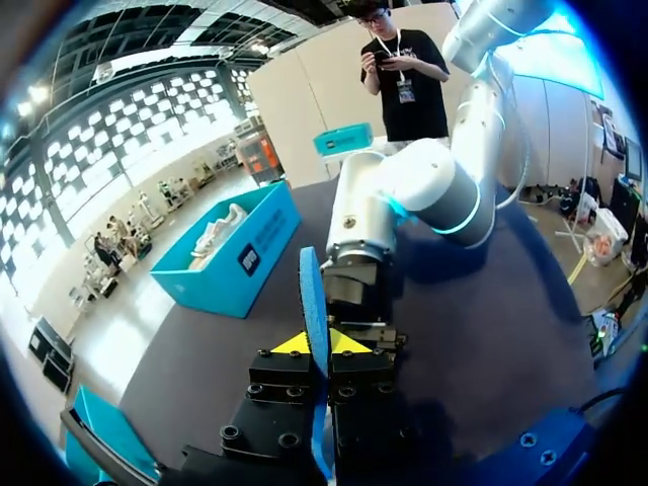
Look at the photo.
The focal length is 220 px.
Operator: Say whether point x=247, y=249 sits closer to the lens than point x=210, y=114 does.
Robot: Yes
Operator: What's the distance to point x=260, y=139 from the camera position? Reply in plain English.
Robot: 3.6 m or so.
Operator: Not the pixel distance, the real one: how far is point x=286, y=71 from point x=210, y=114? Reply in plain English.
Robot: roughly 6.1 m
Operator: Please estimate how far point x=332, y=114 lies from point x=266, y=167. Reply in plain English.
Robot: About 2.4 m, straight-line.
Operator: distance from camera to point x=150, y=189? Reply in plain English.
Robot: 5.2 m, roughly.
